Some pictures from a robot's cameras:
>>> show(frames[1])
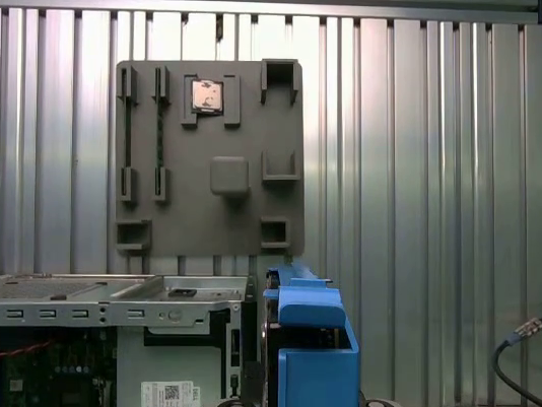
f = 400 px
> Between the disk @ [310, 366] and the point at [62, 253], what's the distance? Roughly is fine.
From the disk @ [310, 366] to the point at [62, 253] it is 42 cm.
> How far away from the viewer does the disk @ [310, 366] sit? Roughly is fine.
The photo places the disk @ [310, 366] at a depth of 10 cm.
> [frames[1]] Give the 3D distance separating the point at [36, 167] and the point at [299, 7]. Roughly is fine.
The distance from the point at [36, 167] to the point at [299, 7] is 35 cm.
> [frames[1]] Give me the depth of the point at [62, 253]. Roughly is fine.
The point at [62, 253] appears at a camera distance of 45 cm.
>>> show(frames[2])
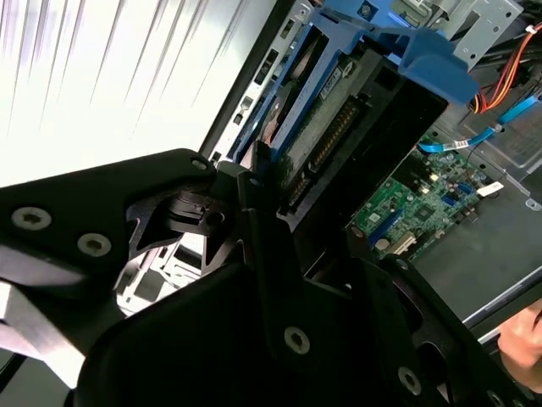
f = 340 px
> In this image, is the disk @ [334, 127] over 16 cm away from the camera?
No.
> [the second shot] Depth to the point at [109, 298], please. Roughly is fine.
The point at [109, 298] is at a depth of 7 cm.
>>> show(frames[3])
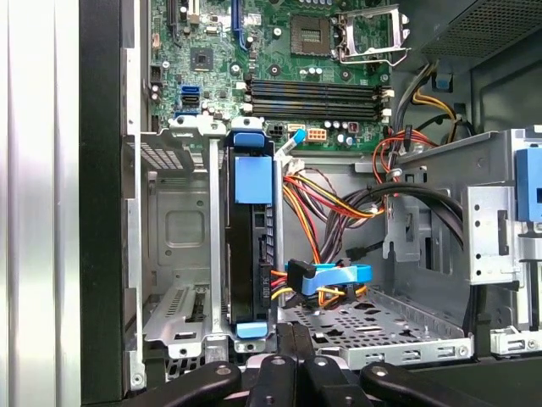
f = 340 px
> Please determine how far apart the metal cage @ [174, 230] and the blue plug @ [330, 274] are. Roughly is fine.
The vector from the metal cage @ [174, 230] to the blue plug @ [330, 274] has a length of 21 cm.
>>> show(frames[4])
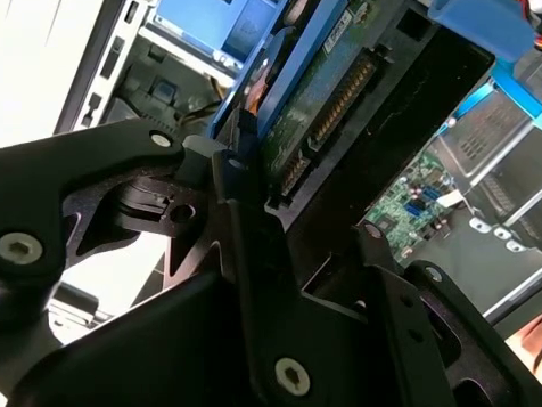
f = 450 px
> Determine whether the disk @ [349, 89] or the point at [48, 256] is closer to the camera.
Depth-wise, of the disk @ [349, 89] and the point at [48, 256], the nearer is the point at [48, 256].
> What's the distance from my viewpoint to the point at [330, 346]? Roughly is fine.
The distance from the camera to the point at [330, 346] comes out to 8 cm.
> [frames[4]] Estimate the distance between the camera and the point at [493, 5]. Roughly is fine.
The distance between the lens and the point at [493, 5] is 9 cm.
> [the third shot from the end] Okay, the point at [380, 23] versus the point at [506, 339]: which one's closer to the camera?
Between the point at [380, 23] and the point at [506, 339], the one more in the foreground is the point at [380, 23].
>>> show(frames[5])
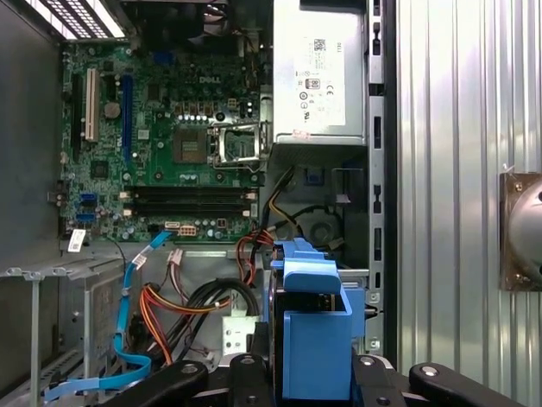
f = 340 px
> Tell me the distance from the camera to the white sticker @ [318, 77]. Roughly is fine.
The distance between the lens and the white sticker @ [318, 77] is 29 cm.
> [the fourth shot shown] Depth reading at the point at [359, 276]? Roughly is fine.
In camera coordinates, the point at [359, 276] has a depth of 11 cm.
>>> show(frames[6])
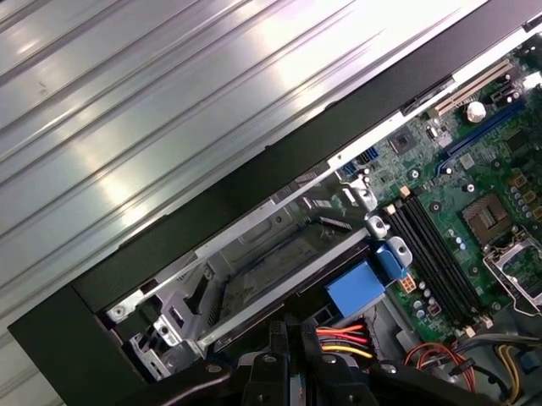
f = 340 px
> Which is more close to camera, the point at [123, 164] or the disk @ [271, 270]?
Checking the point at [123, 164] against the disk @ [271, 270], the one with less depth is the disk @ [271, 270].
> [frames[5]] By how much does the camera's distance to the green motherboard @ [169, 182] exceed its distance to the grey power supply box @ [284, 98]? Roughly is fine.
The depth gap between the grey power supply box @ [284, 98] and the farther green motherboard @ [169, 182] is 13 cm.
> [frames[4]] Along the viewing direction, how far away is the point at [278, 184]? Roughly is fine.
From the lens, the point at [278, 184] is about 13 cm away.
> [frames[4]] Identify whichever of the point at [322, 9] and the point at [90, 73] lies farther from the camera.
From the camera's viewpoint, the farther of the point at [322, 9] and the point at [90, 73] is the point at [90, 73].
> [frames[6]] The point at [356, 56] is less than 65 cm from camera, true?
Yes.
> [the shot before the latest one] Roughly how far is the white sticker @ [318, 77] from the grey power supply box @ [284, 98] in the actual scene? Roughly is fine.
A straight line from the white sticker @ [318, 77] to the grey power supply box @ [284, 98] would be 3 cm long.
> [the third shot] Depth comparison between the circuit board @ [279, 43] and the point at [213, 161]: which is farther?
Comparing the point at [213, 161] and the circuit board @ [279, 43], the more distant object is the circuit board @ [279, 43].
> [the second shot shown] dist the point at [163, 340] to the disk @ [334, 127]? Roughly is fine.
A straight line from the point at [163, 340] to the disk @ [334, 127] would be 8 cm long.
